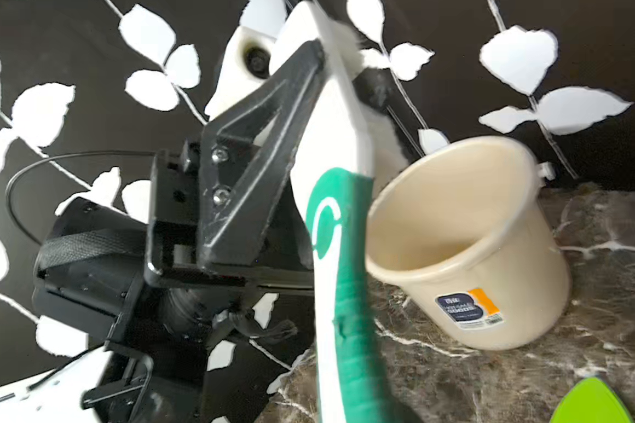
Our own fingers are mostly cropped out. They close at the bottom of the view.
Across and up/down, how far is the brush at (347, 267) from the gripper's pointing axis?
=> right by 0.6 inches; up by 1.5 inches
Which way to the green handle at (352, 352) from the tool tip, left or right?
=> right
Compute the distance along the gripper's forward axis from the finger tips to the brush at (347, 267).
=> 0.3 inches
